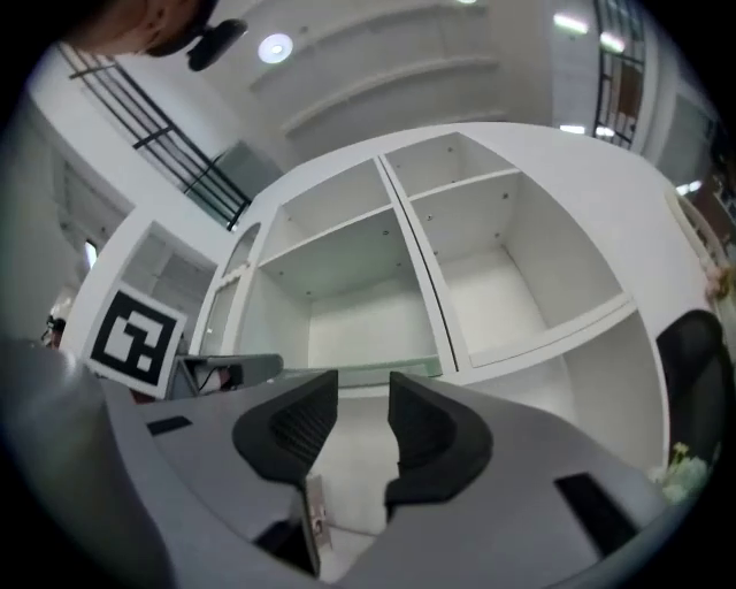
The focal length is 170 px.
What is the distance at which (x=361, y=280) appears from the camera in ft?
1.779

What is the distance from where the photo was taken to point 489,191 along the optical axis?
29.6cm

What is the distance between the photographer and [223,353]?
31.3 cm

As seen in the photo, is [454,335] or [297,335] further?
[297,335]

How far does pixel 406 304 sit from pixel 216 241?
241.7 centimetres

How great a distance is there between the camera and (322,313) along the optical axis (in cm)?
59.6

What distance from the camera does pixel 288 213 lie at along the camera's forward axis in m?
0.638

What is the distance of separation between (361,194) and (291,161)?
342.5 cm

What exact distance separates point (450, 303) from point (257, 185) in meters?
4.260

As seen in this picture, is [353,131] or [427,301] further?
[353,131]

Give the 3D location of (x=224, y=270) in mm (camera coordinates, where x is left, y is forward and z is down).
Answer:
(543, 552, -78)

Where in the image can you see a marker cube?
(136, 339)

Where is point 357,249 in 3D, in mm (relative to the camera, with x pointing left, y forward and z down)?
(25, 426, -106)

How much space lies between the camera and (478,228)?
0.385 m

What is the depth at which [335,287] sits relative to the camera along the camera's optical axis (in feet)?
1.845

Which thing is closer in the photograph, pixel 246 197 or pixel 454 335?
pixel 454 335

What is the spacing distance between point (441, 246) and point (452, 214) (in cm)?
10.2

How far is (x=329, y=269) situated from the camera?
1.599ft
